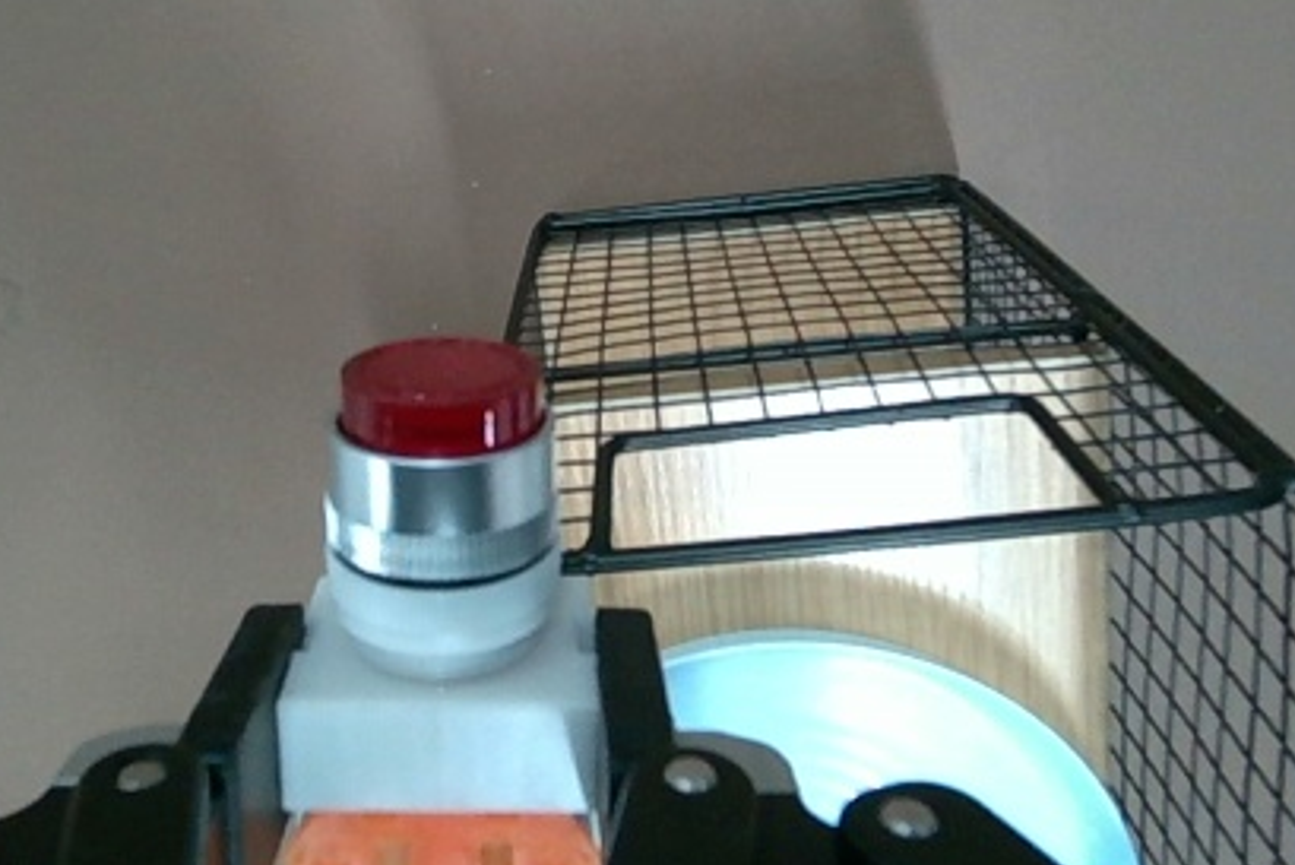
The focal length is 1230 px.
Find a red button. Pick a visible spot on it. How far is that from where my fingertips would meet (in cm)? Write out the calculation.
Where the fingertips would meet: at (446, 721), depth ≈ 16.4 cm
Red button: at (425, 400), depth ≈ 13.5 cm
Forward = object depth − fingertip depth = 13.5 − 16.4 = -2.9 cm
Right of the fingertips ≈ 0.0 cm
Down from the fingertips ≈ -4.7 cm
Straight-line distance = √(forward² + right² + down²) = √((-2.9)² + 0.0² + (-4.7)²) = 5.5 cm
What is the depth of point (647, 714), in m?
0.13
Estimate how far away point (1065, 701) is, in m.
0.33
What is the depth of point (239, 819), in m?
0.13
